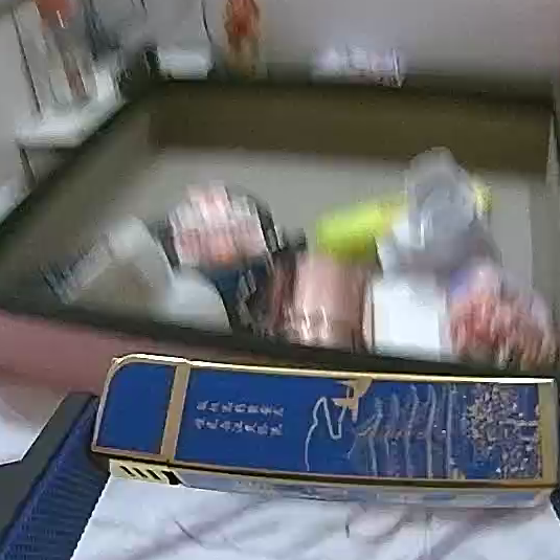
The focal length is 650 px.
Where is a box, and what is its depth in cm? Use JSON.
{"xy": [173, 421], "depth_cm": 9.8}
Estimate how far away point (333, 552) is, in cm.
20.9
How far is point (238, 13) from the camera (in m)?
1.237
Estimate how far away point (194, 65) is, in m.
1.345
